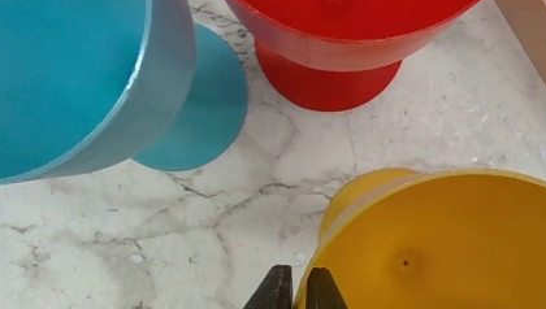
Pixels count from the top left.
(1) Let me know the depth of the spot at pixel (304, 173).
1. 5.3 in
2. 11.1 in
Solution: 2
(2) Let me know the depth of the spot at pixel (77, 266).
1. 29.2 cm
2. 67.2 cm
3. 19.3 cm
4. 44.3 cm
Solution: 1
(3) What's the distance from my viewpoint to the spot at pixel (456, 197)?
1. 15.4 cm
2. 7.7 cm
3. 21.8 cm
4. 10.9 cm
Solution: 1
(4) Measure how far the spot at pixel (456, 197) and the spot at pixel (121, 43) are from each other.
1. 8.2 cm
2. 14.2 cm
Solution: 2
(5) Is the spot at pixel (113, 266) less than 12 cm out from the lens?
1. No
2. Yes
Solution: 1
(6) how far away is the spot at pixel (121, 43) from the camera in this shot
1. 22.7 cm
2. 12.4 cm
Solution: 1
